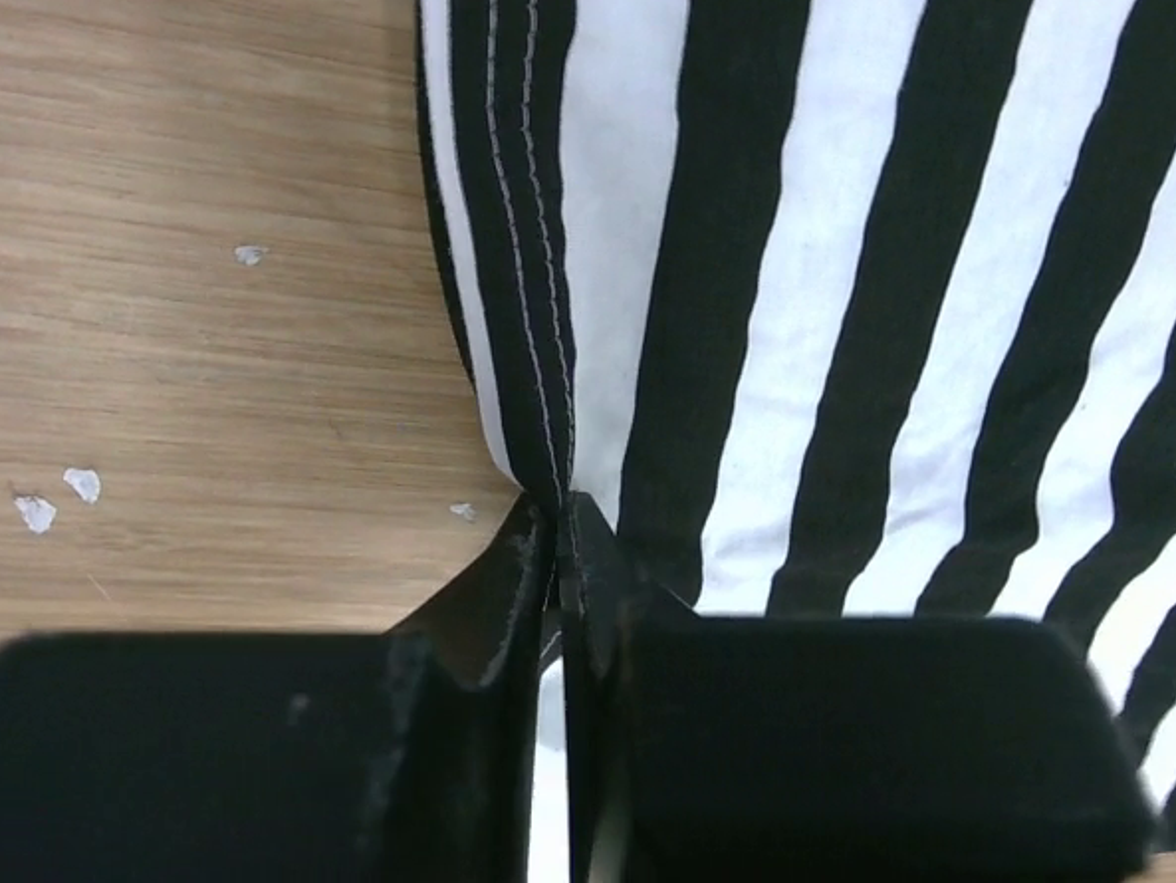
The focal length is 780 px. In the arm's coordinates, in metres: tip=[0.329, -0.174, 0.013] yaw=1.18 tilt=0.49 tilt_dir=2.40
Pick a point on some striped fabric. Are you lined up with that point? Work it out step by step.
Striped fabric: pixel (820, 223)
Where the gripper would land: (554, 502)
Gap right in the image ≈ 0.046 m
Gap up in the image ≈ 0.054 m
Image right, in the arm's axes = (cos(yaw), sin(yaw)) = (cos(1.18), sin(1.18)) = (0.381, 0.925)
Image up, in the arm's axes = (-sin(yaw), cos(yaw)) = (-0.925, 0.381)
Move = gap right × image right + gap up × image up = 0.046 × (0.381, 0.925) + 0.054 × (-0.925, 0.381) = (-0.032, 0.063) m
New position = tip + move = (0.329, -0.174) + (-0.032, 0.063) = (0.297, -0.111) m
Length of the move = √((-0.032)² + 0.063²) = 0.071 m
Lined up (within 0.02 m)? 0.071 ≥ 0.02, so no
